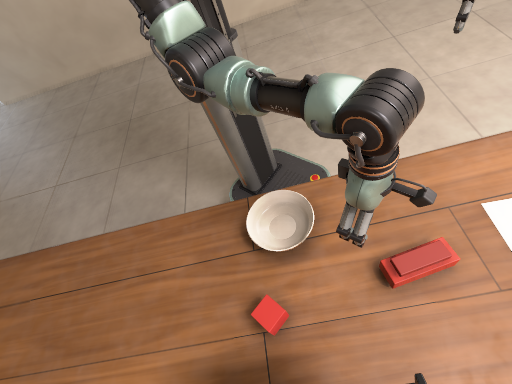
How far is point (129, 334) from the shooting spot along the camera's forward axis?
2.066ft

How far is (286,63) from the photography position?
7.945ft

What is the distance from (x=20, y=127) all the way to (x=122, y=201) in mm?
2158

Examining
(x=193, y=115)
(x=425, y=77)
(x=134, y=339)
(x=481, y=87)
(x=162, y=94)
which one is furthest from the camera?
(x=162, y=94)

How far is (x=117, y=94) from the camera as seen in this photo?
2.922 m

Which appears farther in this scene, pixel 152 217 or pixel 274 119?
pixel 274 119

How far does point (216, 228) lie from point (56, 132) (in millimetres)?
2934

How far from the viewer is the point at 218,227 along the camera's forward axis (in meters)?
0.728

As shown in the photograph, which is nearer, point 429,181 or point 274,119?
point 429,181

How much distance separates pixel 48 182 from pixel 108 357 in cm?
232.5

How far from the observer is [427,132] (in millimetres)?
1640

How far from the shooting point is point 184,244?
0.726m

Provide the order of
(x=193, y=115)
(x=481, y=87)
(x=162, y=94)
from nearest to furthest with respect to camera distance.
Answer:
1. (x=481, y=87)
2. (x=193, y=115)
3. (x=162, y=94)

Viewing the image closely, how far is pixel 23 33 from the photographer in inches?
114.87

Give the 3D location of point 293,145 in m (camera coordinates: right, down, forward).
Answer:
(0.255, -0.316, 1.863)

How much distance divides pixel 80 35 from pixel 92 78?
1.534ft

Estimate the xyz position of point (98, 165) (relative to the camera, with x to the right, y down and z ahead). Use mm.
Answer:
(-1328, -223, 2313)

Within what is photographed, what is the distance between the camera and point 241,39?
2880 millimetres

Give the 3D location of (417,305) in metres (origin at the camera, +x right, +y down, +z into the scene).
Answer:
(0.303, 0.213, 0.515)

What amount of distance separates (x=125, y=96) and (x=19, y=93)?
172.5cm

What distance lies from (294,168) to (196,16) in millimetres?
1047

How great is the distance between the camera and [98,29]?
2.969m
